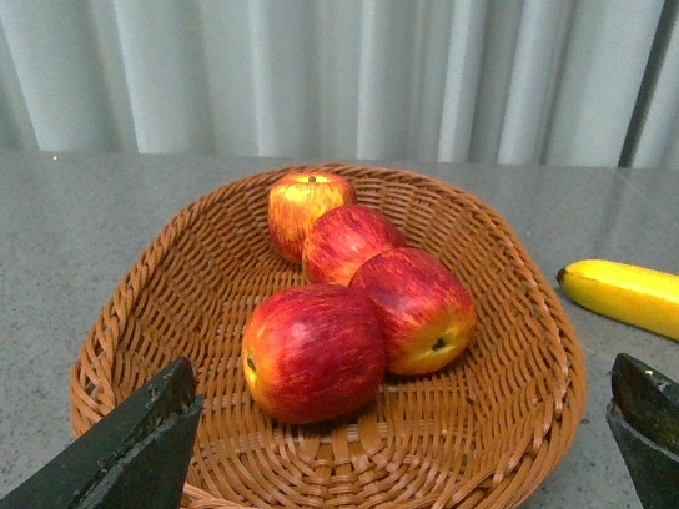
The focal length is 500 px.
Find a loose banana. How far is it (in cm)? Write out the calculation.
Position in the image: (660, 307)
Opposite edges: (650, 330), (674, 274)
Size in the image = √((674 − 650)² + (330 − 274)²) = 61 px
True size ≈ 4.2 cm
Depth = focal length × true size ÷ size in the image = 500 × 4.2 ÷ 61 = 34.4 cm
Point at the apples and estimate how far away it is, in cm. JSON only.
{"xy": [316, 351], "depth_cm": 22.9}
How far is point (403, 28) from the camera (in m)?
0.597
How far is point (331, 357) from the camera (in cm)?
23.1
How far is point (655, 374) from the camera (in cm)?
9.1
